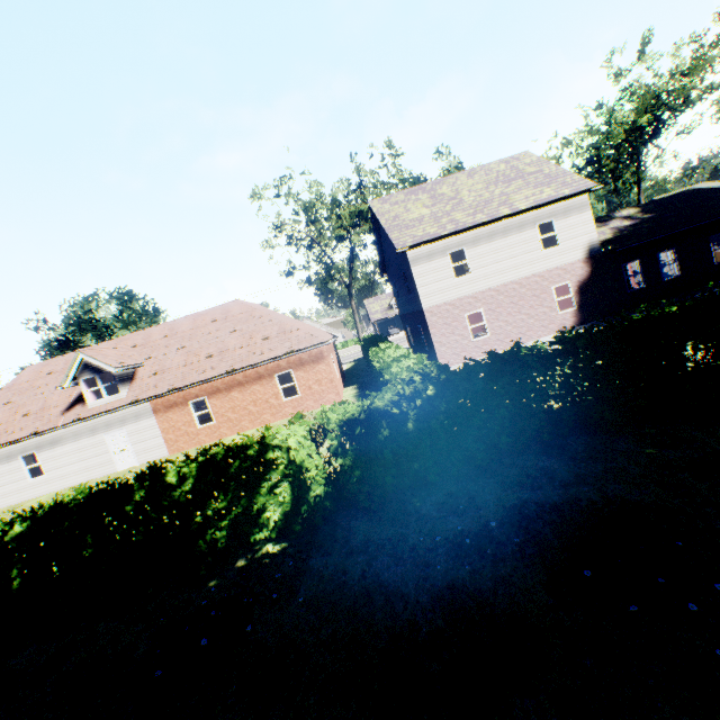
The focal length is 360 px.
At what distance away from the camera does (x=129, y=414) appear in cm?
2002

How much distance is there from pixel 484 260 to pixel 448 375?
1406 cm

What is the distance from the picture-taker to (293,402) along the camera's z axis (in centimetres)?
2014

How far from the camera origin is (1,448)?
19656 mm

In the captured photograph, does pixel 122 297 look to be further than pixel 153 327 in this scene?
Yes

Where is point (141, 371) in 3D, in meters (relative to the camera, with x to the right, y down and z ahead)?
(-13.03, 0.70, 21.44)

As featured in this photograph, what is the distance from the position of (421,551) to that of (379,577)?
2.58ft

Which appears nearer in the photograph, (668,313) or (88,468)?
(668,313)

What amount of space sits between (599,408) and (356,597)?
5.90m

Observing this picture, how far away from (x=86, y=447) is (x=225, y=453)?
18575mm

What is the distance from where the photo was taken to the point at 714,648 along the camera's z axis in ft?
10.8

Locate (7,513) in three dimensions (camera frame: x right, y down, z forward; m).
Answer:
(-18.20, 7.92, 18.58)

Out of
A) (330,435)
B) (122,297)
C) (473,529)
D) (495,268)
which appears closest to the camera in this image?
(473,529)

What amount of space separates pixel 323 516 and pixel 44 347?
34.7 m

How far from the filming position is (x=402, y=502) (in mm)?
7535

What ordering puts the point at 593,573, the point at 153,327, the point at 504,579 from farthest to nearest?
the point at 153,327, the point at 504,579, the point at 593,573

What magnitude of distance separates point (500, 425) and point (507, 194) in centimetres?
1784

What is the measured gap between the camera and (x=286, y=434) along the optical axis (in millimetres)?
7180

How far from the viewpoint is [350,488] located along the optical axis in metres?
7.30

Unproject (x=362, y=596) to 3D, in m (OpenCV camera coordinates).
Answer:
(0.04, 3.47, 5.28)

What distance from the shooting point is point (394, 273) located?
25828 millimetres

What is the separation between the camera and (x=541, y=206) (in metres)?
19.0

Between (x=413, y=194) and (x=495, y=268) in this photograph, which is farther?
(x=413, y=194)
